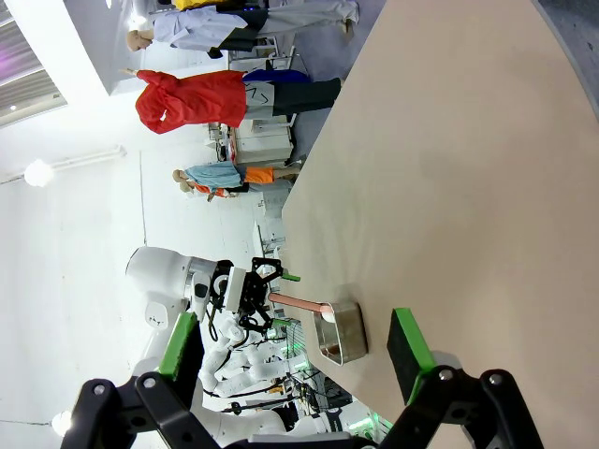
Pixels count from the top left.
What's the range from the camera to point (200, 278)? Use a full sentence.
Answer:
The depth of point (200, 278) is 1.9 ft.
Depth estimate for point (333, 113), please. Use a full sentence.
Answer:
Point (333, 113) lies at roughly 2.0 ft from the camera.
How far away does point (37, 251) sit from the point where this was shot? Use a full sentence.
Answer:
Relative to the camera, point (37, 251) sits at a depth of 12.4 ft.
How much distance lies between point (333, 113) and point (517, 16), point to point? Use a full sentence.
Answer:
The estimated distance from point (517, 16) to point (333, 113) is 1.5 ft.
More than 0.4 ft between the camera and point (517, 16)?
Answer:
yes
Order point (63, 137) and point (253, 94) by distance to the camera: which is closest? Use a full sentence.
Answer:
Point (63, 137) and point (253, 94) differ in depth, and the closer of them is point (253, 94).
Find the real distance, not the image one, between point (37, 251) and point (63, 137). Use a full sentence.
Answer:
Taking depth into account, point (37, 251) and point (63, 137) are 5.4 ft apart.
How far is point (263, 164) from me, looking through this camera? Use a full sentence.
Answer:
The range from the camera to point (263, 164) is 14.3 ft.
